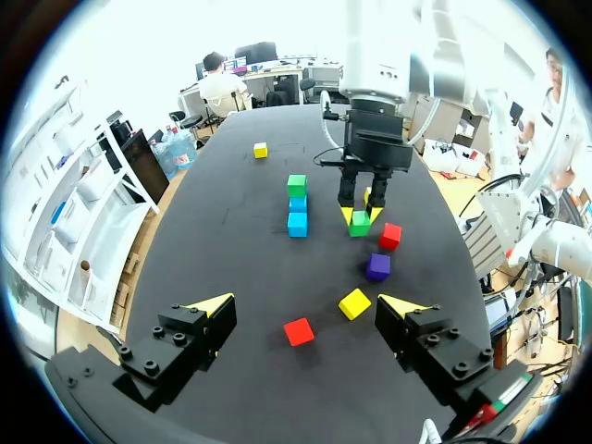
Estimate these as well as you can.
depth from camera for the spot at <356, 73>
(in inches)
Estimated at 6.7 inches.

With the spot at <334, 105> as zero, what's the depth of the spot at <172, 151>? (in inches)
The spot at <172, 151> is farther by 35.8 inches.

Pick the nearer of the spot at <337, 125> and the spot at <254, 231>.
I'd say the spot at <254, 231>.

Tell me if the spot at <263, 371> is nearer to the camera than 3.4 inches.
no

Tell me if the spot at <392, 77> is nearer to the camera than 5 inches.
no

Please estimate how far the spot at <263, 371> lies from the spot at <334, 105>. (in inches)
approx 35.2 inches

